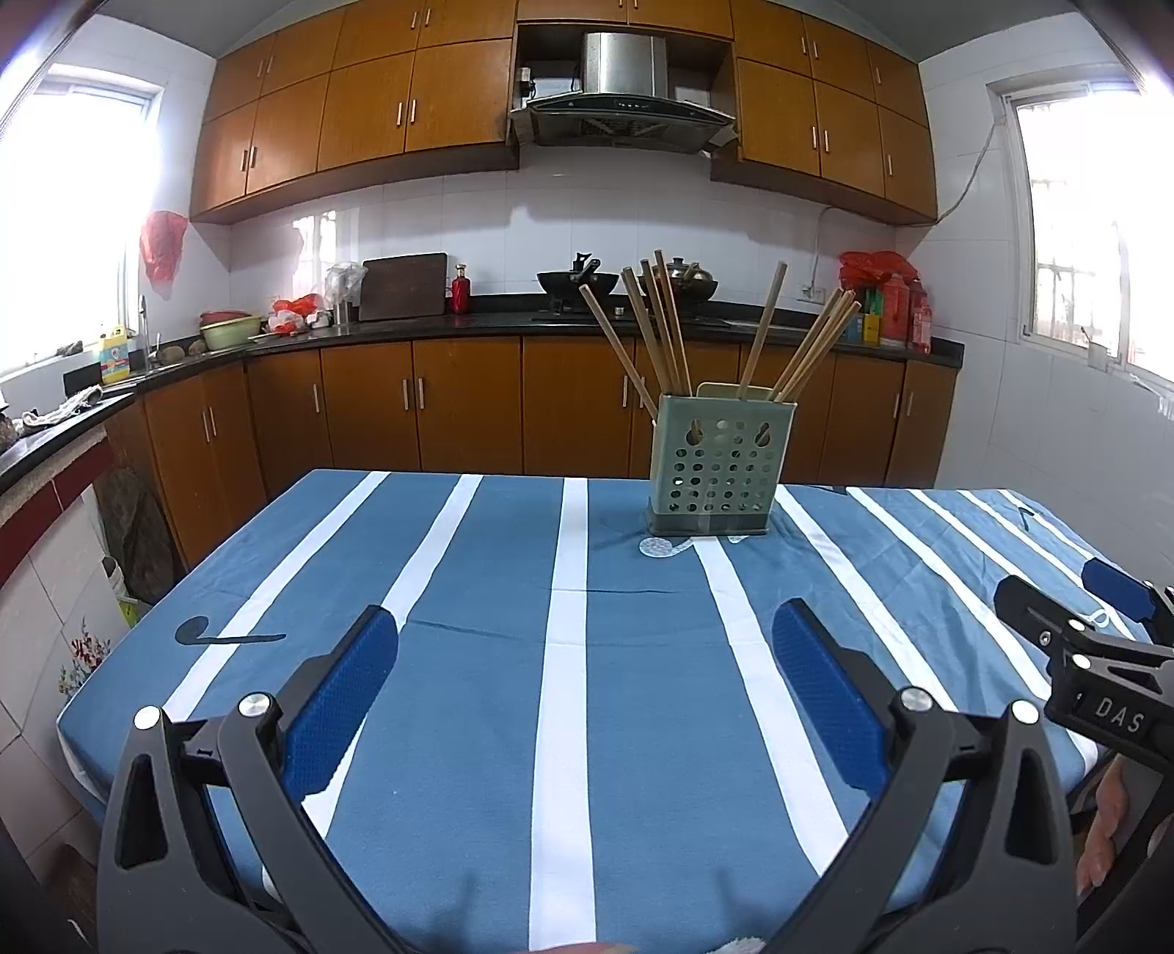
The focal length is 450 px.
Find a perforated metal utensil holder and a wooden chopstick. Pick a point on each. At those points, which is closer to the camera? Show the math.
Perforated metal utensil holder: pixel (719, 448), depth ≈ 41.3 cm
Wooden chopstick: pixel (650, 346), depth ≈ 36.4 cm
Compare the depths: 36.4 < 41.3
Closer: wooden chopstick
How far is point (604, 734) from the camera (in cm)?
22.9
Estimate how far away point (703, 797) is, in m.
0.19
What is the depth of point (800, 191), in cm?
165.5
